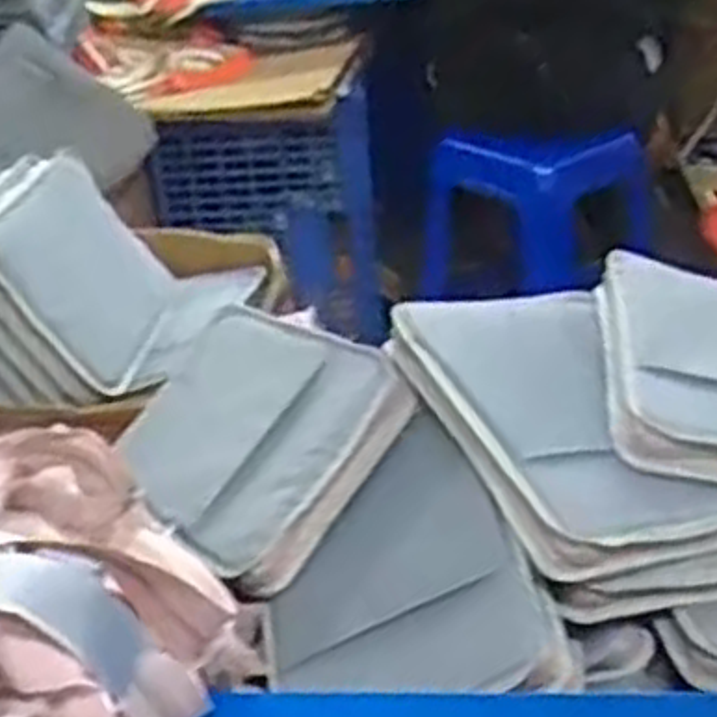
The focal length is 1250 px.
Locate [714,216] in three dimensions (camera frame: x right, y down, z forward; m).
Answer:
(0.743, -0.296, 2.627)

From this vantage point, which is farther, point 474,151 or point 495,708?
point 474,151

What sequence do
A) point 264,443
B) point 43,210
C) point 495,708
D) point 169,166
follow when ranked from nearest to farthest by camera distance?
1. point 495,708
2. point 264,443
3. point 43,210
4. point 169,166

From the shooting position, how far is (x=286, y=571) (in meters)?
0.964

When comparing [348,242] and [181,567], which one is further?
[348,242]

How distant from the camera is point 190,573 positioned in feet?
2.506

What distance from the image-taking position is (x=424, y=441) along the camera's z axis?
3.167 feet

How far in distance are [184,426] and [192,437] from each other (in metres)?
0.022

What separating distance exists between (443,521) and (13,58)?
1650 mm

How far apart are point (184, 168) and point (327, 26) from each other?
1.284 feet

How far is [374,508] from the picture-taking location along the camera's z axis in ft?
3.150

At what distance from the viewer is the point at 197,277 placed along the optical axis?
61.84 inches

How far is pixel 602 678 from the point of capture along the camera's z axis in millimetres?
960

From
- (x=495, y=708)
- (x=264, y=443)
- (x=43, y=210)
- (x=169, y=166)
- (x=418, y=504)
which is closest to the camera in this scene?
(x=495, y=708)

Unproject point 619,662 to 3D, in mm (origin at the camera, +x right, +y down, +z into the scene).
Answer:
(203, 236, 954)

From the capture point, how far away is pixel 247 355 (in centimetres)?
113.6

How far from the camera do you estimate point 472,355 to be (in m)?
1.031

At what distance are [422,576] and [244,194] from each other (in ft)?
5.541

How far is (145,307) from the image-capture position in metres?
1.540

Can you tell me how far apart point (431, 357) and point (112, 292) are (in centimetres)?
65.7

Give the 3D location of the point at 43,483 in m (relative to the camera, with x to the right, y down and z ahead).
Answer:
(-0.181, 0.072, 0.719)

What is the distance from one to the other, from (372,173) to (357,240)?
13.3 centimetres
